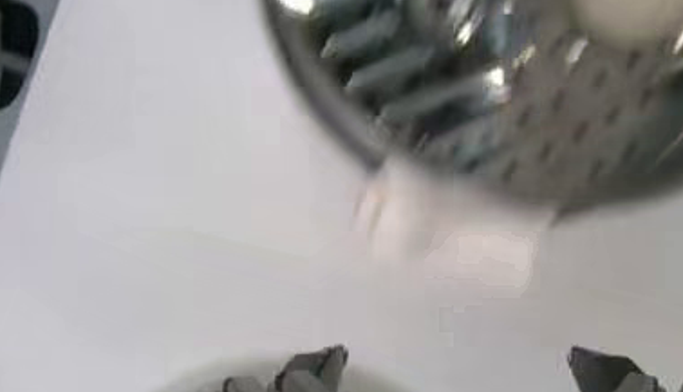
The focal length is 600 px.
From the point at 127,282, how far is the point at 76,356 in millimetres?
62

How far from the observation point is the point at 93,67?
0.477m

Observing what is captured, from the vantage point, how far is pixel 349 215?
1.547 feet

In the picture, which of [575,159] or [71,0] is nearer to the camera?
[575,159]

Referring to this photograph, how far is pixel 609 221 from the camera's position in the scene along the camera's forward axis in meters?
0.479

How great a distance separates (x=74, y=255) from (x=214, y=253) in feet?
0.316

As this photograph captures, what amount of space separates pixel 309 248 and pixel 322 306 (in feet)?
0.149

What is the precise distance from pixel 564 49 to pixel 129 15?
324 mm

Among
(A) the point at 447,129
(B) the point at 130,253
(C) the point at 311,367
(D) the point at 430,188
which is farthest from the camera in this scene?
(B) the point at 130,253

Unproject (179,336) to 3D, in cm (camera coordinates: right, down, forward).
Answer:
(-11.7, 10.4, 45.8)

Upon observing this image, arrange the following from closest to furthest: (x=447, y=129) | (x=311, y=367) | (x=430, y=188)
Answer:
(x=311, y=367)
(x=430, y=188)
(x=447, y=129)

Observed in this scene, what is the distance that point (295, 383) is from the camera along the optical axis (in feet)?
0.575

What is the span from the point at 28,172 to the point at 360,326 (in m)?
0.264

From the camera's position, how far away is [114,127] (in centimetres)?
47.3

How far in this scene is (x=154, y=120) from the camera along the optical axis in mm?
474

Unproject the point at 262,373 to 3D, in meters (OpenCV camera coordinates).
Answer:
(-0.058, 0.133, 0.457)

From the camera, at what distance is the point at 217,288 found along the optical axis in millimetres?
463

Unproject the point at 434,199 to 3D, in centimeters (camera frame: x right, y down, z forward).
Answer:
(4.3, 0.2, 27.4)

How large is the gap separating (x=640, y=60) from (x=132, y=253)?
0.373 m

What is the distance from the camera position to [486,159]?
33.3 centimetres

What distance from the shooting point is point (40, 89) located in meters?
0.474

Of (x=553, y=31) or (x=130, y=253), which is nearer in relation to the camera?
(x=553, y=31)

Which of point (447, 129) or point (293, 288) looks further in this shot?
point (293, 288)
